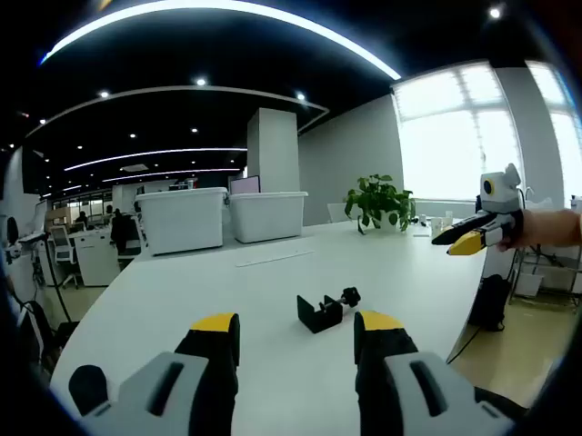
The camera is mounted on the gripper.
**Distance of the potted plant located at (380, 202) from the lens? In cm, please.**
Approx. 91.7 centimetres

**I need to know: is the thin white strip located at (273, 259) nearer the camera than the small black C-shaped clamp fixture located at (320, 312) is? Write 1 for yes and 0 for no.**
0

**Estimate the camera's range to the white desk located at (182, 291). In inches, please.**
Approx. 15.1 inches

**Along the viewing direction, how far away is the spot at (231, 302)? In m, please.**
Approx. 0.356 metres

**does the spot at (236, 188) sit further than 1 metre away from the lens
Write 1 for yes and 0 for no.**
1

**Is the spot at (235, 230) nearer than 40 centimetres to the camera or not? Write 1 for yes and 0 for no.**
0

